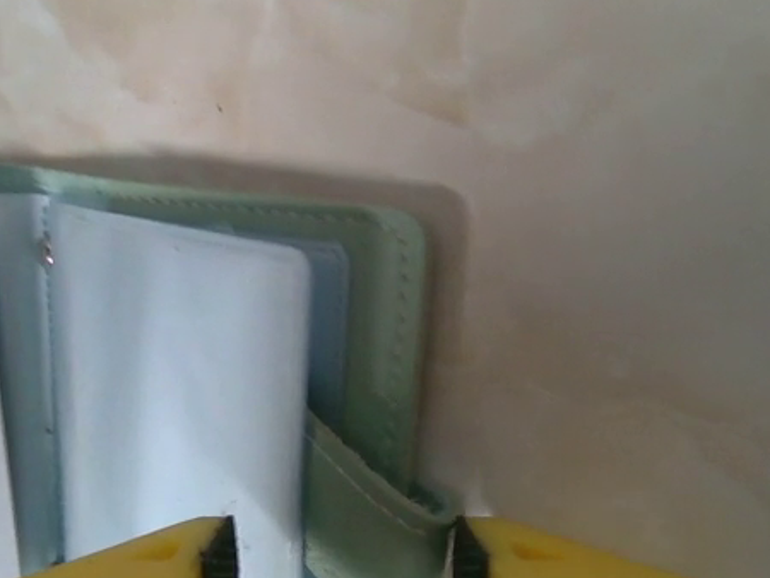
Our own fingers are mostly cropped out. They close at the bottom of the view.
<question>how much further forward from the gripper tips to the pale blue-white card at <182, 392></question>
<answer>1.1 inches</answer>
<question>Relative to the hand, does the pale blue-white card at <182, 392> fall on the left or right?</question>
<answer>left</answer>
